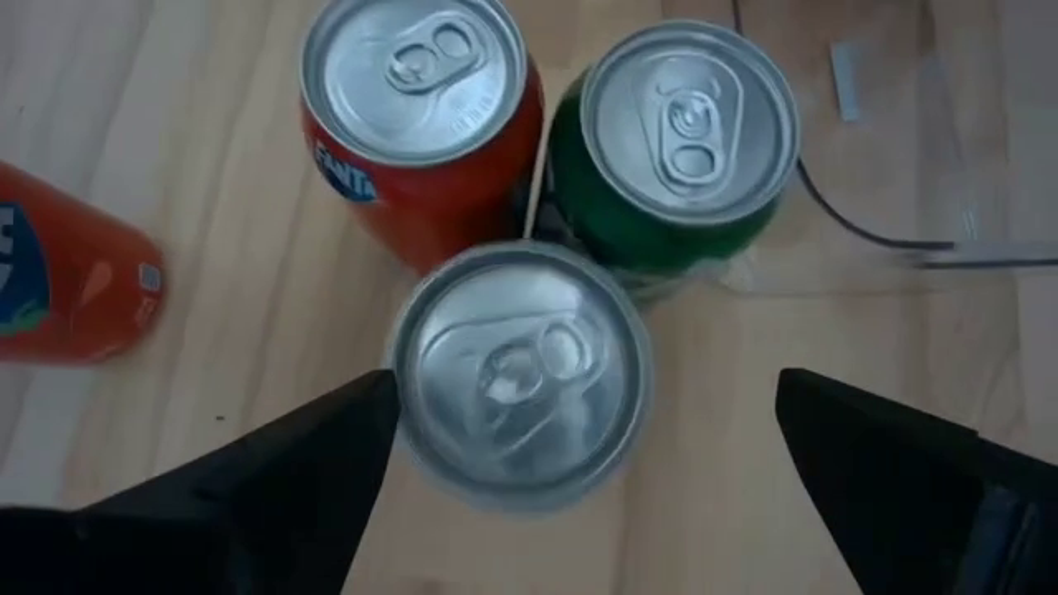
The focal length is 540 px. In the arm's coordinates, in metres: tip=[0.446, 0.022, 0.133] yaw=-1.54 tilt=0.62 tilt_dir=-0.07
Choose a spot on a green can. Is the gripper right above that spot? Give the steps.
Green can: pixel (686, 149)
Spot straight below the gripper: (577, 399)
Offset right in the picture: about 0.026 m
Offset up in the picture: about 0.056 m
Picture right, in the arm's axes = (cos(yaw), sin(yaw)) = (cos(-1.54), sin(-1.54)) = (0.031, -1.000)
Picture up, in the arm's axes = (-sin(yaw), cos(yaw)) = (1.000, 0.031)
Move = offset right * picture right + offset up * picture up = 0.026 * (0.031, -1.000) + 0.056 * (1.000, 0.031) = (0.057, -0.024) m
Goal = tip + move = (0.446, 0.022) + (0.057, -0.024) = (0.503, -0.002) m
Distance to move = sqrt(0.057^2 + (-0.024)^2) = 0.062 m
Lined up (within 0.02 m)? 0.062 >= 0.02, so no
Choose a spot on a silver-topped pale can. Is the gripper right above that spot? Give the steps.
Silver-topped pale can: pixel (521, 372)
Spot straight below the gripper: (577, 399)
Offset right in the picture: about -0.012 m
Offset up in the picture: about 0.005 m
Picture right, in the arm's axes = (cos(yaw), sin(yaw)) = (cos(-1.54), sin(-1.54)) = (0.031, -1.000)
Picture up, in the arm's axes = (-sin(yaw), cos(yaw)) = (1.000, 0.031)
Move = offset right * picture right + offset up * picture up = -0.012 * (0.031, -1.000) + 0.005 * (1.000, 0.031) = (0.005, 0.012) m
Goal = tip + move = (0.446, 0.022) + (0.005, 0.012) = (0.451, 0.034) m
Distance to move = sqrt(0.005^2 + 0.012^2) = 0.013 m
Lined up (within 0.02 m)? 0.013 < 0.02, so yes
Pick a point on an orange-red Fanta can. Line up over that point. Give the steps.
Orange-red Fanta can: pixel (420, 123)
Spot straight below the gripper: (577, 399)
Offset right in the picture: about -0.036 m
Offset up in the picture: about 0.062 m
Picture right, in the arm's axes = (cos(yaw), sin(yaw)) = (cos(-1.54), sin(-1.54)) = (0.031, -1.000)
Picture up, in the arm's axes = (-sin(yaw), cos(yaw)) = (1.000, 0.031)
Move = offset right * picture right + offset up * picture up = -0.036 * (0.031, -1.000) + 0.062 * (1.000, 0.031) = (0.061, 0.038) m
Goal = tip + move = (0.446, 0.022) + (0.061, 0.038) = (0.507, 0.060) m
Distance to move = sqrt(0.061^2 + 0.038^2) = 0.072 m
Already lined up (within 0.02 m)? 0.072 >= 0.02, so no
